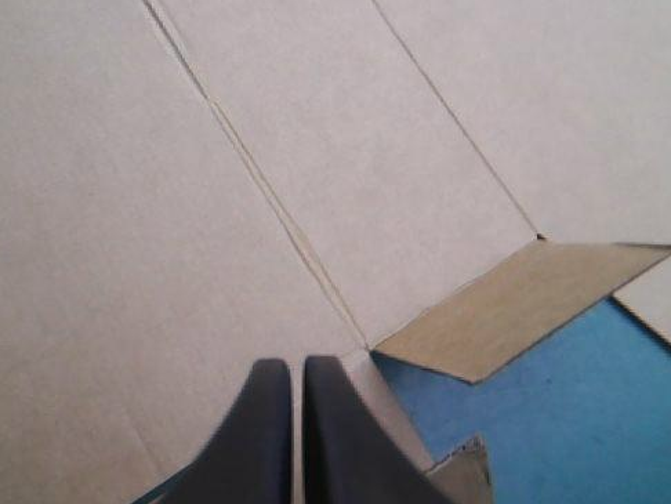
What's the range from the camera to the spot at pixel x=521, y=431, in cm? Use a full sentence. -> The spot at pixel x=521, y=431 has a depth from the camera of 30.8 centimeters.
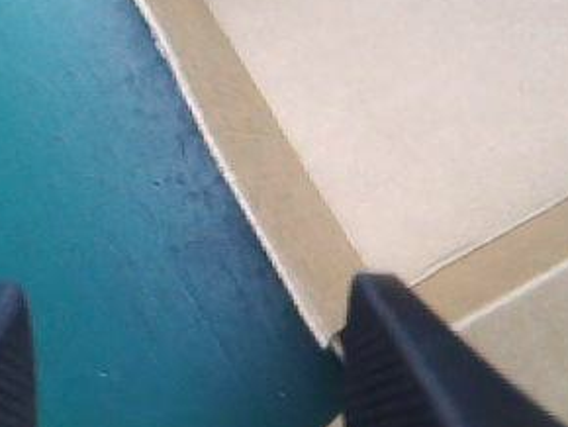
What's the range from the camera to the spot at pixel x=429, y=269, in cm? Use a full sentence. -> The spot at pixel x=429, y=269 has a depth from the camera of 37.4 centimeters.
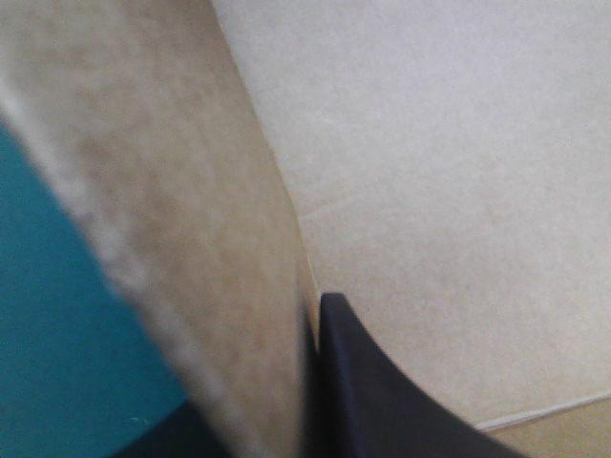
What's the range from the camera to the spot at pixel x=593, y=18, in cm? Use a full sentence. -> The spot at pixel x=593, y=18 has a depth from the camera of 15.6 centimeters.
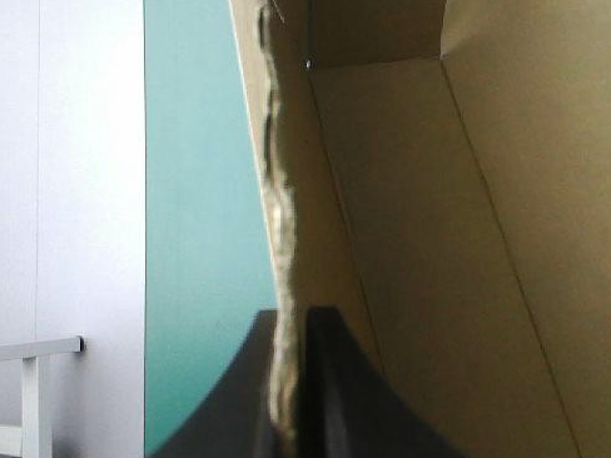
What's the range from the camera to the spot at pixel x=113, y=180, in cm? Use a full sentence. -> The spot at pixel x=113, y=180 has a depth from the camera of 214.9 centimeters.
